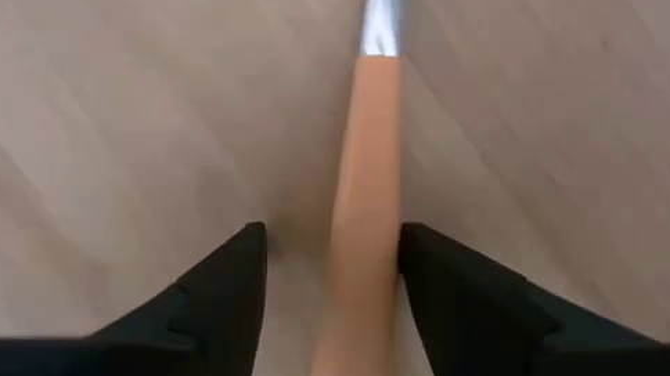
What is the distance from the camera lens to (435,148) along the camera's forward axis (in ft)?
0.351

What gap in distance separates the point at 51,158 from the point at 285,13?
6.8 centimetres

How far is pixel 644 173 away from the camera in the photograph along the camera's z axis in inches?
4.29

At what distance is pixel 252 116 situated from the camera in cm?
10.5

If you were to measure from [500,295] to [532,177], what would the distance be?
4.6cm

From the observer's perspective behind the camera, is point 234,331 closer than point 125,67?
Yes

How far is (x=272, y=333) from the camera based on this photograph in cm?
11.3

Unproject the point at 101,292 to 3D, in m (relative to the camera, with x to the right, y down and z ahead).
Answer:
(-0.059, 0.027, 0.110)

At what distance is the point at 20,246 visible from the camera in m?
0.108

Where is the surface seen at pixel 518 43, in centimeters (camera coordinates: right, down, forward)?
(4.2, -3.3, 10.4)

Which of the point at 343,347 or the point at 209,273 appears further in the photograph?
the point at 343,347

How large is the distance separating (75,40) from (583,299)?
137mm

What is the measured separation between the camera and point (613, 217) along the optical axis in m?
0.110

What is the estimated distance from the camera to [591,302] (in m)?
0.113

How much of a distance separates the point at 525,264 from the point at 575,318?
4.7 cm

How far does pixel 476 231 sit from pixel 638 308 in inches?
1.70

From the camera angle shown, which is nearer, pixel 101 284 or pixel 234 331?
pixel 234 331

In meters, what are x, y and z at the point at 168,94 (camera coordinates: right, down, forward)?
(-0.040, -0.022, 0.104)

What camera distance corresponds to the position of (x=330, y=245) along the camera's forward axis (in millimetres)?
104

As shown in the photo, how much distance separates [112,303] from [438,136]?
9.1cm

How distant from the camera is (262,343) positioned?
0.371 ft
